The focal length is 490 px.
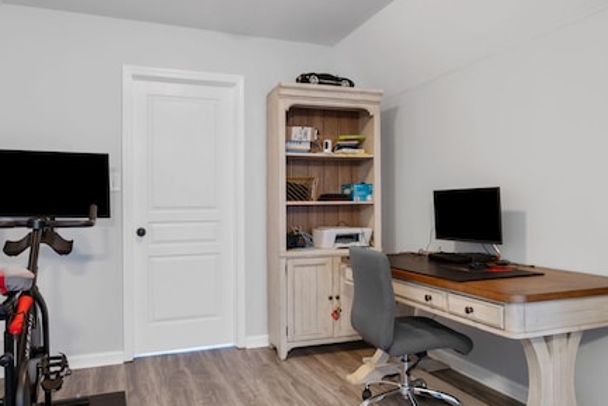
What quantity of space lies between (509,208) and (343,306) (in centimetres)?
151

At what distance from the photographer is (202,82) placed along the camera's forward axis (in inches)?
152

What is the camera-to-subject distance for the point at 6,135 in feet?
10.9

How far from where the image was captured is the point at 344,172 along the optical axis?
4262 millimetres

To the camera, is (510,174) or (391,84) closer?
(510,174)

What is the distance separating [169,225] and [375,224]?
1627 millimetres

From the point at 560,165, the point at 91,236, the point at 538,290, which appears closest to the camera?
the point at 538,290

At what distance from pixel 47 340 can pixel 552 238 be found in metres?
2.76

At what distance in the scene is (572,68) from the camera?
2485 mm

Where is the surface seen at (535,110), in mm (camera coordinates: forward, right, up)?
(2699, 1284, 513)

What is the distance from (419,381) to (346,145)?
1.89 metres

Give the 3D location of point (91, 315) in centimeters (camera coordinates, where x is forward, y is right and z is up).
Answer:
(352, -153, -81)

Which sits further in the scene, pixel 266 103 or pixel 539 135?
pixel 266 103

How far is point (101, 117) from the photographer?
11.7 feet

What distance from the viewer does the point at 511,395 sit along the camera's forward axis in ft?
9.30

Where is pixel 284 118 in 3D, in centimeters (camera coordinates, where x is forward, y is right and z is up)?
(368, -15, 63)

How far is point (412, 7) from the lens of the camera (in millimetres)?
3204

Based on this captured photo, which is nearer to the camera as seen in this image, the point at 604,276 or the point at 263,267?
the point at 604,276

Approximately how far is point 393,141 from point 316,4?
129cm

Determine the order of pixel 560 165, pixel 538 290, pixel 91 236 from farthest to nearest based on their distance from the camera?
1. pixel 91 236
2. pixel 560 165
3. pixel 538 290

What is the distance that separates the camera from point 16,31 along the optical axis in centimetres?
337

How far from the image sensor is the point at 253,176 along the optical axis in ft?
13.0

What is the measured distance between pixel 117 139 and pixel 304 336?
6.63ft
